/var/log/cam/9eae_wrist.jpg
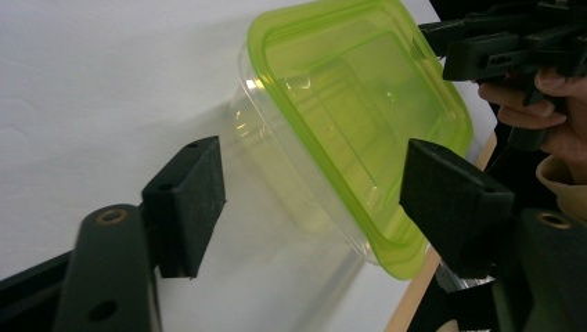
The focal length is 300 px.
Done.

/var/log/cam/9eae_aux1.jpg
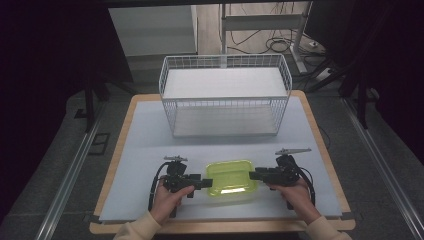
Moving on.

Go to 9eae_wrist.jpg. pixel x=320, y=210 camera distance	16.3 cm
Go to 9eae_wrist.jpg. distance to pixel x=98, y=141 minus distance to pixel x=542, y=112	-12.3 cm
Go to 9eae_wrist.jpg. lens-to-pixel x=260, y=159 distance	15.1 cm
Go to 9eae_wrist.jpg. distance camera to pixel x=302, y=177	15.7 cm
